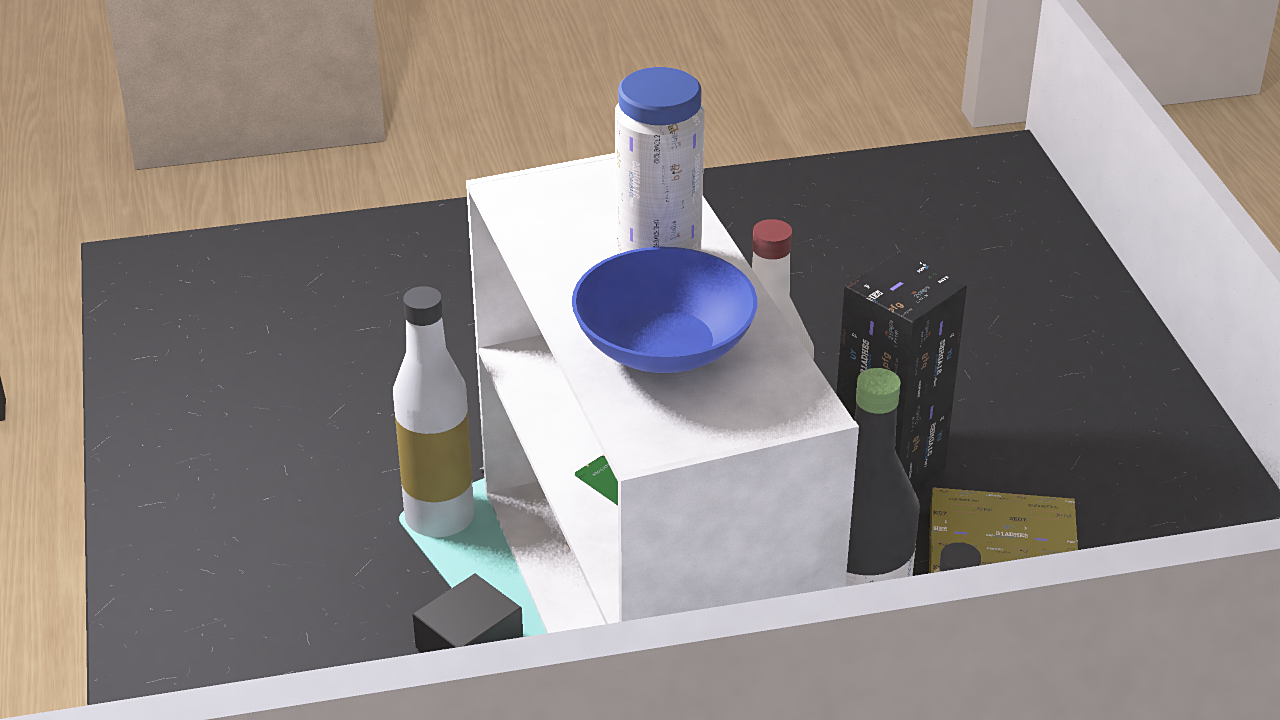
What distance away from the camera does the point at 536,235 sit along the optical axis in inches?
61.13

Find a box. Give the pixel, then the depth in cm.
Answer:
[911,343], 168.9 cm

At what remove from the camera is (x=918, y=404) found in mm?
1745

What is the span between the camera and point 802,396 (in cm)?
140.2

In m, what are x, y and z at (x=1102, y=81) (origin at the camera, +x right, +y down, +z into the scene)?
(0.463, -0.279, 2.077)

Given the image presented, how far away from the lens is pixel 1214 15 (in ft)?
11.131

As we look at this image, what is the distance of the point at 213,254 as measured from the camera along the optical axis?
6.885 ft

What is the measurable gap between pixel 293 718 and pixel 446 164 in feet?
8.060

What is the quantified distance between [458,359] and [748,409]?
0.623 m

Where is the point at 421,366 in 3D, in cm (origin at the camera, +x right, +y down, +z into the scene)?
(-17.6, 0.5, 167.0)

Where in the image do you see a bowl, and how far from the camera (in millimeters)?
(664, 308), 1472 millimeters

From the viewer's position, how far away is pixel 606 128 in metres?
3.429

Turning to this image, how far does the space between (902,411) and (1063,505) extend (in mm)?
165

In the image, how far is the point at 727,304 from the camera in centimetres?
145.5

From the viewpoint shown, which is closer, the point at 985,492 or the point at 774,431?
the point at 774,431

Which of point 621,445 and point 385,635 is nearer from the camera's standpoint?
point 621,445

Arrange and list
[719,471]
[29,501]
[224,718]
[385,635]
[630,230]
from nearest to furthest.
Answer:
[224,718], [719,471], [630,230], [385,635], [29,501]

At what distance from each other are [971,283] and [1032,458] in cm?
26.7

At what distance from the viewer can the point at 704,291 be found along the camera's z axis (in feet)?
4.820
